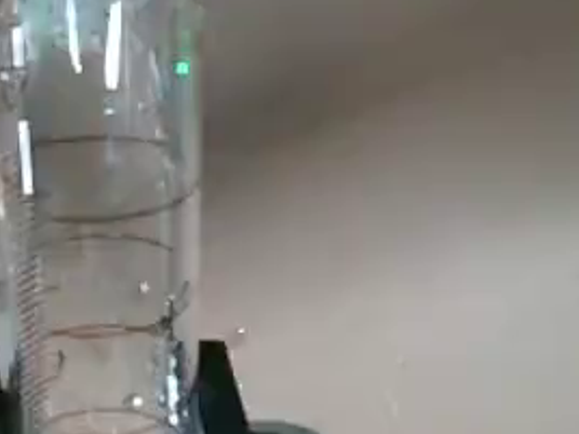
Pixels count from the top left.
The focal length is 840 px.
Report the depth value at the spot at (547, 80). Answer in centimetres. 42.5 centimetres
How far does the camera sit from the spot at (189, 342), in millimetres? 139 millimetres
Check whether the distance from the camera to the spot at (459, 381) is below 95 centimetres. yes
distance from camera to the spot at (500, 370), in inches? 19.3 inches
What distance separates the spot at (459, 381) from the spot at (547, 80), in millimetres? 171 millimetres
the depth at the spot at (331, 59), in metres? 0.402 metres
